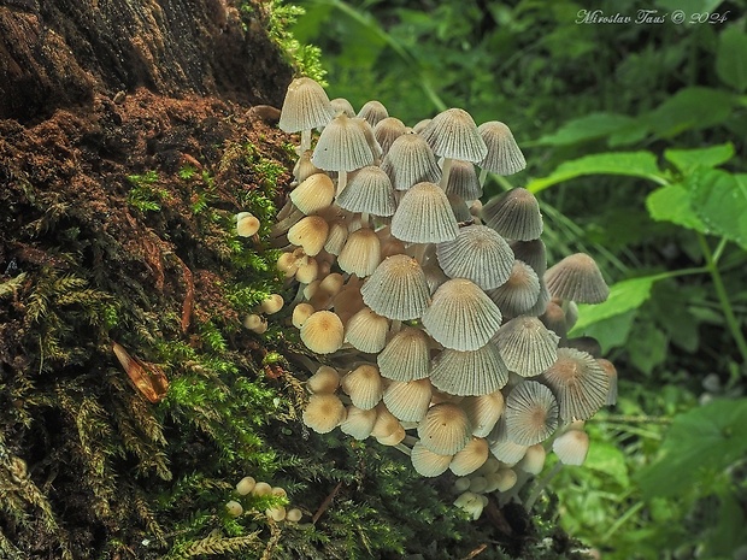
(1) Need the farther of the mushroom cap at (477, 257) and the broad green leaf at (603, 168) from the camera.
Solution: the broad green leaf
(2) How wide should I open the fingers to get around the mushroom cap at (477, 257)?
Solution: about 1.2 cm
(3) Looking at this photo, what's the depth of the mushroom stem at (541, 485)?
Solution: about 19.6 cm
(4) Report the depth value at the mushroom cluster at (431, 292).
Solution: about 16.9 cm
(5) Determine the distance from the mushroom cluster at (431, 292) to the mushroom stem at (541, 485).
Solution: about 4.8 cm
